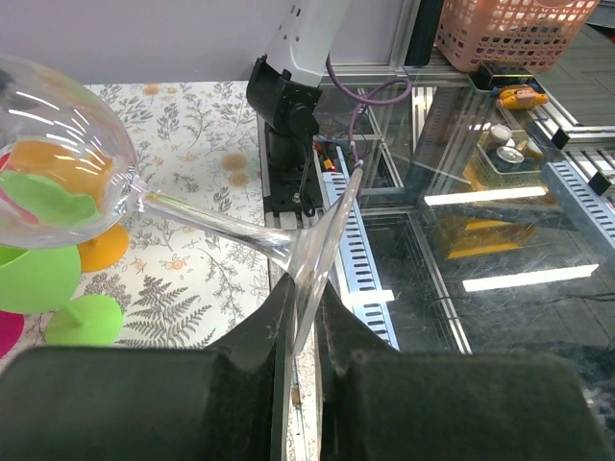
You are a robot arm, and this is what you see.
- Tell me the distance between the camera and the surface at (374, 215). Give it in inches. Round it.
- 20 in.
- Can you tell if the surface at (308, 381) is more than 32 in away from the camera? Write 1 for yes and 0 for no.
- 0
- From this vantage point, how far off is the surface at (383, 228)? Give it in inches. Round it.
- 20 in.
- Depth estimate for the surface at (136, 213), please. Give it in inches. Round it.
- 19 in.
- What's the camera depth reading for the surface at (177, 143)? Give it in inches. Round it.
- 23 in.
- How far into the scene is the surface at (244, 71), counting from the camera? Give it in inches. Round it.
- 30 in.
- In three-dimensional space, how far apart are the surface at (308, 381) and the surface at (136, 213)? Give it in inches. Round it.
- 12 in.
